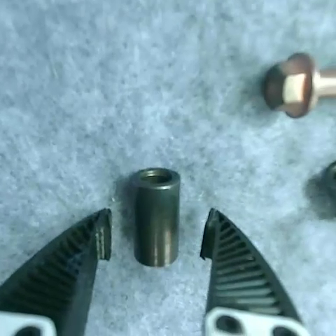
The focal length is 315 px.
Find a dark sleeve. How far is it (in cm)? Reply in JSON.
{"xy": [157, 217], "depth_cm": 11.0}
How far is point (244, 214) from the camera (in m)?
0.124
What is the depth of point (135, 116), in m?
0.112
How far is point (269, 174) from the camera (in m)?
0.118
